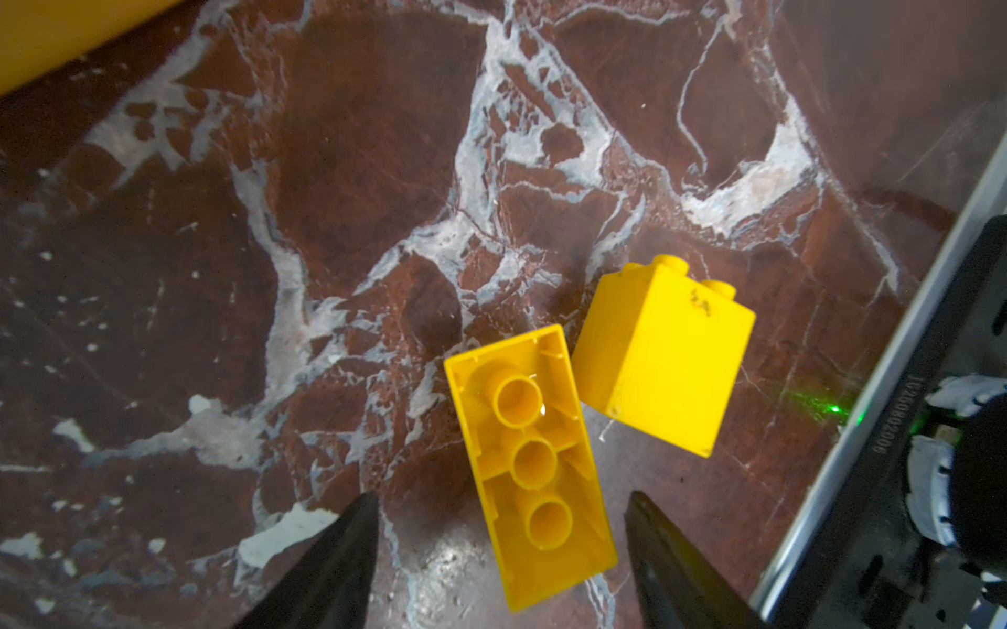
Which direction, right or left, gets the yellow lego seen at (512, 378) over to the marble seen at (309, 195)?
left
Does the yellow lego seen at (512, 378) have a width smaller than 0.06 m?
yep
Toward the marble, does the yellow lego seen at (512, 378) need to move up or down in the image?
up
